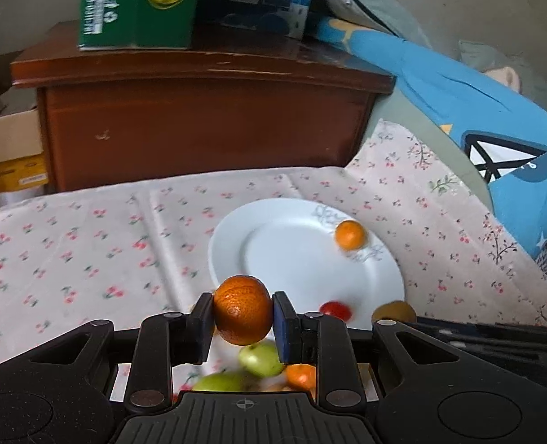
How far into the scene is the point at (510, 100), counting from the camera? approx. 304 mm
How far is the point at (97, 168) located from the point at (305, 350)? approx. 345 mm
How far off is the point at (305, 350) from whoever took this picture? approx. 102 mm
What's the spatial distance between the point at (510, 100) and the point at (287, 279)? approx. 336 mm
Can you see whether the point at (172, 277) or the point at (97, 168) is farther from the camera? the point at (97, 168)
